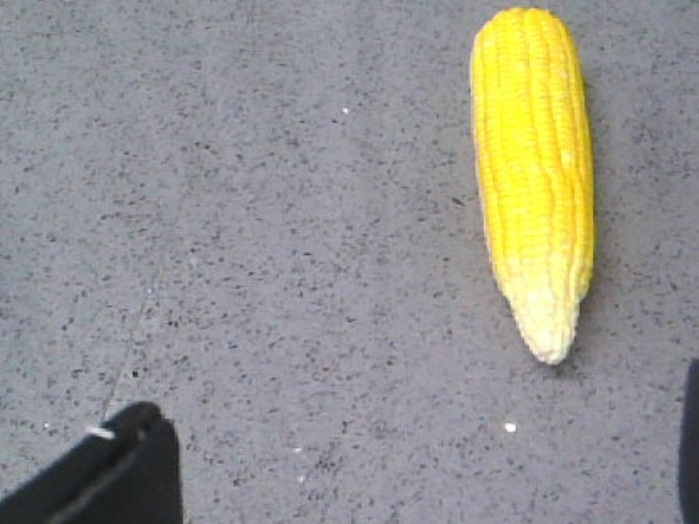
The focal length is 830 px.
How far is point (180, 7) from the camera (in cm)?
46.2
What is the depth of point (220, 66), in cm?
43.0
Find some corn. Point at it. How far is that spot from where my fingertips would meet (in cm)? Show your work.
Where the fingertips would meet: at (441, 456), depth ≈ 11.7 cm
Corn: at (531, 126), depth ≈ 33.8 cm
Ahead = object depth - fingertip depth = 33.8 - 11.7 = 22.1 cm
Right of the fingertips ≈ 4.3 cm
Down from the fingertips ≈ -7.4 cm
Straight-line distance = √(ahead² + right² + down²) = √(22.1² + 4.3² + (-7.4)²) = 23.7 cm
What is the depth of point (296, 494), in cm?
28.5
